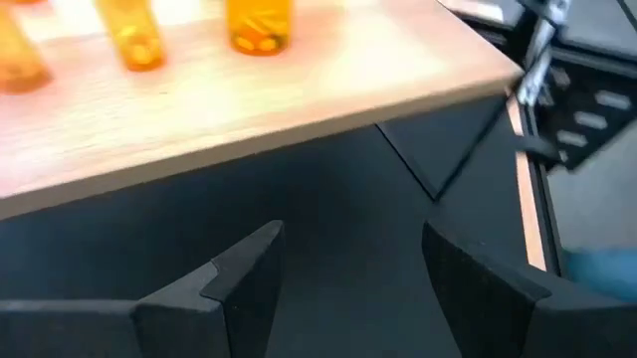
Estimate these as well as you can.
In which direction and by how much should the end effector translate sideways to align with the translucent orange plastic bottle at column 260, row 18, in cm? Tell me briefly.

4.4 cm to the left, roughly.

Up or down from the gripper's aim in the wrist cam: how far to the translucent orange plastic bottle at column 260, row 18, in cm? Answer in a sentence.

It's 8.0 cm up.

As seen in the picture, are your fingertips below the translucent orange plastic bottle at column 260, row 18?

Yes.

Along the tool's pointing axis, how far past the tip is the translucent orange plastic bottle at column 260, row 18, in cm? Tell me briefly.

Something like 9.8 cm.

